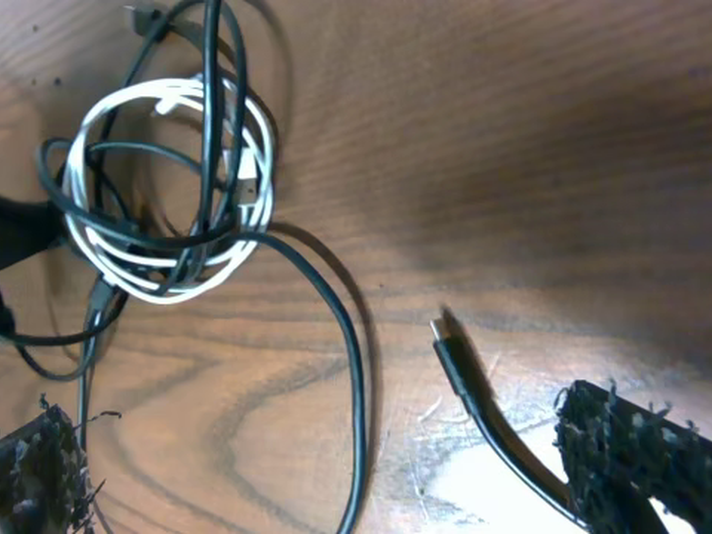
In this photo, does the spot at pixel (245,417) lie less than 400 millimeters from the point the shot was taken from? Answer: Yes.
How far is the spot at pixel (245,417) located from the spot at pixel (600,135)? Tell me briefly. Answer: They're about 172 millimeters apart.
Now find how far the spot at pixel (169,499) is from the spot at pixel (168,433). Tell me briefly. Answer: I get 33 millimeters.
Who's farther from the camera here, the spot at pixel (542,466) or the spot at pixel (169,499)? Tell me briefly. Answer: The spot at pixel (169,499), it's more distant.
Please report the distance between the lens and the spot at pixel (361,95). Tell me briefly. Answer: Around 184 millimeters.
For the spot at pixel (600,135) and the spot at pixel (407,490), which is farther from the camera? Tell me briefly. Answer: The spot at pixel (407,490), it's more distant.
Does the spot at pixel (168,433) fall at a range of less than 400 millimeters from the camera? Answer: Yes.
